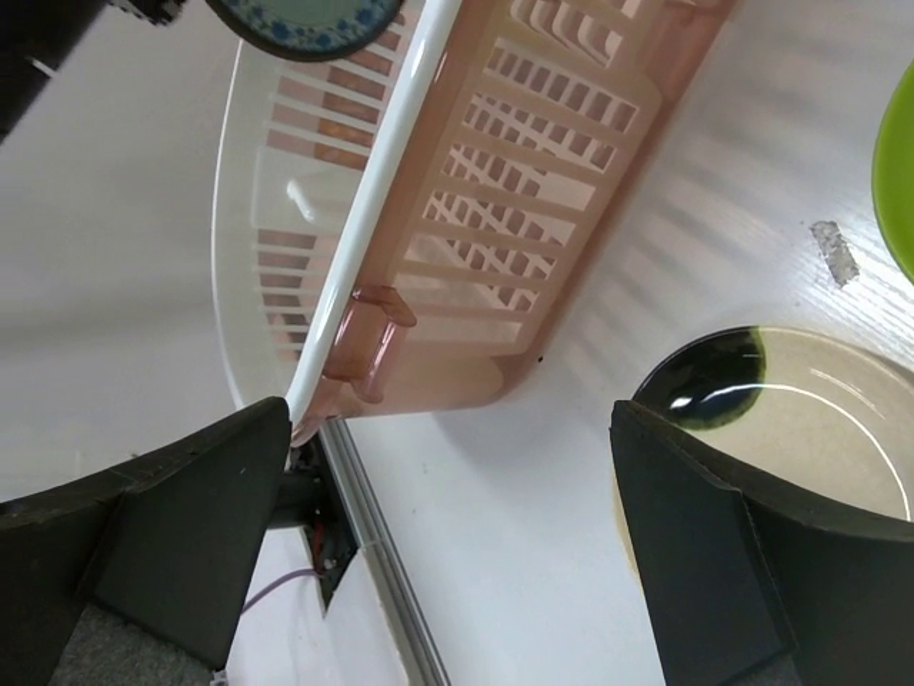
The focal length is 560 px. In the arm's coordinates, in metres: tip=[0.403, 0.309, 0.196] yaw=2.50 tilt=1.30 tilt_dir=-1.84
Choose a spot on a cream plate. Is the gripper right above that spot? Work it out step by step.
Cream plate: pixel (800, 415)
Spot straight below the gripper: (764, 437)
Error right in the image ≈ 0.016 m
Error up in the image ≈ 0.008 m
Image right, in the arm's axes = (cos(yaw), sin(yaw)) = (cos(2.50), sin(2.50)) = (-0.801, 0.598)
Image up, in the arm's axes = (-sin(yaw), cos(yaw)) = (-0.598, -0.801)
Move = error right * image right + error up * image up = 0.016 * (-0.801, 0.598) + 0.008 * (-0.598, -0.801) = (-0.018, 0.003) m
New position = tip + move = (0.403, 0.309) + (-0.018, 0.003) = (0.385, 0.312) m
Length of the move = sqrt((-0.018)^2 + 0.003^2) = 0.018 m
Lined up (within 0.02 m)? 0.018 < 0.02, so yes
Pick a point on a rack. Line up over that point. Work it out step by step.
Rack: pixel (471, 215)
Spot straight below the gripper: (764, 437)
Error right in the image ≈ -0.066 m
Error up in the image ≈ 0.099 m
Image right, in the arm's axes = (cos(yaw), sin(yaw)) = (cos(2.50), sin(2.50)) = (-0.801, 0.598)
Image up, in the arm's axes = (-sin(yaw), cos(yaw)) = (-0.598, -0.801)
Move = error right * image right + error up * image up = -0.066 * (-0.801, 0.598) + 0.099 * (-0.598, -0.801) = (-0.006, -0.119) m
New position = tip + move = (0.403, 0.309) + (-0.006, -0.119) = (0.397, 0.190) m
Length of the move = sqrt((-0.006)^2 + (-0.119)^2) = 0.119 m
Lined up before the move (within 0.02 m)? 0.119 >= 0.02, so no
